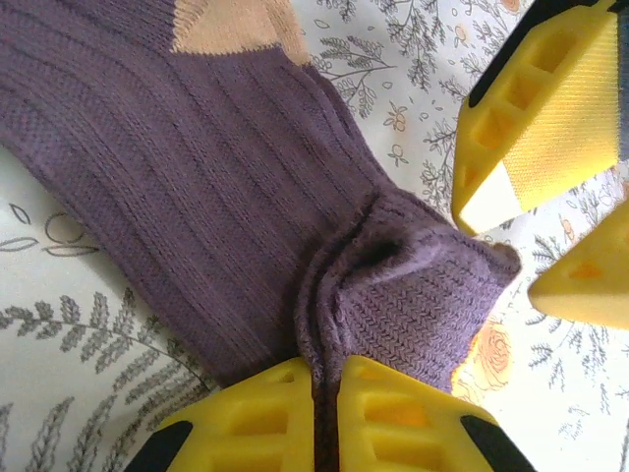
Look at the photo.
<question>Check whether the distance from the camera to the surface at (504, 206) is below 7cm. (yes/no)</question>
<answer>No</answer>
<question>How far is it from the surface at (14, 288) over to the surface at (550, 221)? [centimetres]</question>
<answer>24.8</answer>
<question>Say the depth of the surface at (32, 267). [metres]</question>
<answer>0.080</answer>
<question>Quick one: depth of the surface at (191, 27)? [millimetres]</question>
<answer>105</answer>
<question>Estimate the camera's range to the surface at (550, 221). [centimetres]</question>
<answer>22.4</answer>
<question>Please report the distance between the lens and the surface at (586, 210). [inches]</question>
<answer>10.2</answer>
